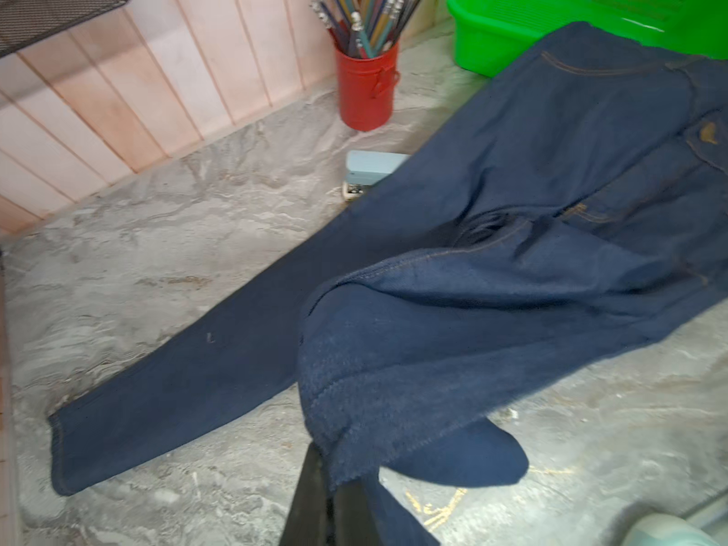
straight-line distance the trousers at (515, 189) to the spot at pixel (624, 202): 5 in
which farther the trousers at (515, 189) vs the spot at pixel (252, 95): the spot at pixel (252, 95)
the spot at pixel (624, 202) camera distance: 16 in
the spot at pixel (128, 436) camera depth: 14 in
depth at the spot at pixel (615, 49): 16 in
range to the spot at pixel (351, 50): 15 in
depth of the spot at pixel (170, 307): 17 in
